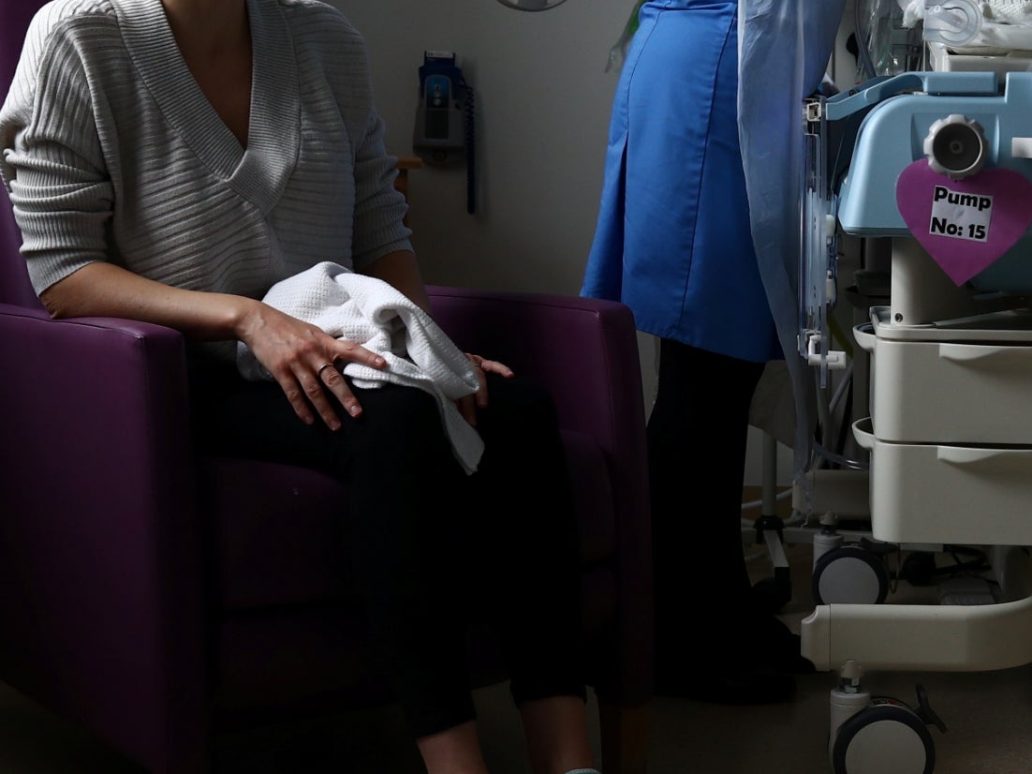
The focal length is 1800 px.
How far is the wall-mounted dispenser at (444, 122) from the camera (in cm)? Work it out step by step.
Edges: (427, 51), (474, 213)
Actual size ≈ 29.0 cm
Apparent size = √((474 − 427)² + (213 − 51)²) = 169 px
Depth = focal length × actual size ÷ apparent size = 1800 × 29.0 ÷ 169 = 308.9 cm
